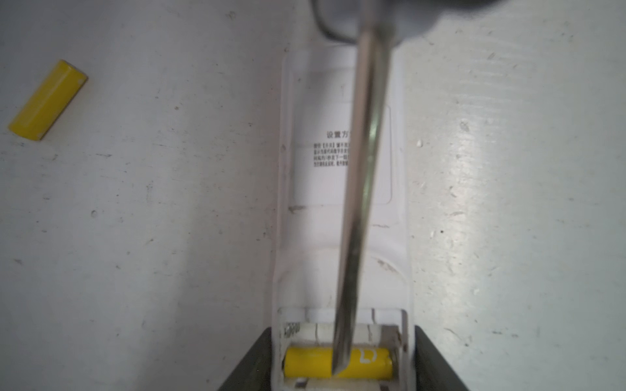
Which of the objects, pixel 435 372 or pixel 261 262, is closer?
pixel 435 372

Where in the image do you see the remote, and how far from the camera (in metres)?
[321, 237], 0.096 metres

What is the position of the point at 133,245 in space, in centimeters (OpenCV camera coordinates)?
(-10.4, 1.5, 11.1)

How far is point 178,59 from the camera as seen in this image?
4.68 inches

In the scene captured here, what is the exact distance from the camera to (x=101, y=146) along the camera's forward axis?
118mm

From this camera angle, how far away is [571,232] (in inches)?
3.80

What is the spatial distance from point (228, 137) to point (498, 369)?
6.28 inches

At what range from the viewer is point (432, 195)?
0.336 feet

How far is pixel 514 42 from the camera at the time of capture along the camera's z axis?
0.348ft

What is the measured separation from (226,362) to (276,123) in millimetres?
111

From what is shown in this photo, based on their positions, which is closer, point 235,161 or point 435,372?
point 435,372

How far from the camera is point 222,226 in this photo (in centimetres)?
10.9

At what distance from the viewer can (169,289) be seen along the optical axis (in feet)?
0.353

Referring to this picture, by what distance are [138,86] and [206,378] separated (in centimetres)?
14.5

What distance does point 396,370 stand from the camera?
3.58 inches

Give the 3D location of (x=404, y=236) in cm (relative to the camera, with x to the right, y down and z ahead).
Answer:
(2.9, 0.9, 9.5)

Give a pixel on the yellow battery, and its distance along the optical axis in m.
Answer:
(305,367), 0.092 m
